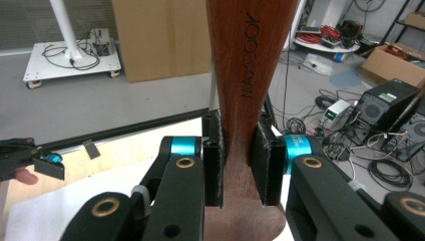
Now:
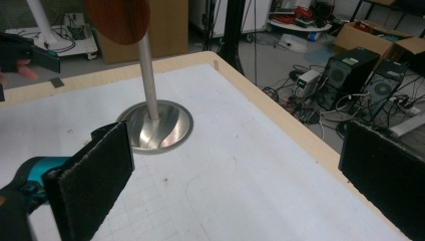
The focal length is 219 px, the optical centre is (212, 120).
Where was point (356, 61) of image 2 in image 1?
[394, 98]
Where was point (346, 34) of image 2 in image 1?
[377, 59]
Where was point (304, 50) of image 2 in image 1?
[330, 72]
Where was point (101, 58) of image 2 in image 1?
[124, 76]
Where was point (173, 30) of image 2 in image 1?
[197, 50]
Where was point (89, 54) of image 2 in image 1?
[112, 72]
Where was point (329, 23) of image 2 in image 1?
[357, 44]
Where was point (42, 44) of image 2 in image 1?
[68, 61]
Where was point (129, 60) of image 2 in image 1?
[151, 79]
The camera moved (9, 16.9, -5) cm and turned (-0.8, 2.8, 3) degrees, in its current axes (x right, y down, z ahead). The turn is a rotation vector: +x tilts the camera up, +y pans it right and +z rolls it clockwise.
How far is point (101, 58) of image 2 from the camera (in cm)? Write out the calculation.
Same point in image 1: (124, 76)
Lens distortion: small
Without the rotation = (124, 76) rotated by (0.8, -2.8, -3) degrees = (109, 77)
Disparity in y = 77 - 58 = 19 px
Pixels from centre = 77 - 120 = -43 px
Depth = (focal length × move down - pixels from centre × move ahead) / disparity = (219 × 16.9 - (-43) × (-5)) / 19 = (3701.1 - 215) / 19 = 3486.1 / 19 = 183.5 cm
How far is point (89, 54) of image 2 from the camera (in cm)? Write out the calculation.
Same point in image 1: (112, 72)
Lens distortion: small
Without the rotation = (112, 72) rotated by (0.8, -2.8, -3) degrees = (96, 73)
Disparity in y = 73 - 54 = 19 px
Pixels from centre = 73 - 120 = -47 px
Depth = (focal length × move down - pixels from centre × move ahead) / disparity = (219 × 16.9 - (-47) × (-5)) / 19 = (3701.1 - 235) / 19 = 3466.1 / 19 = 182.4 cm
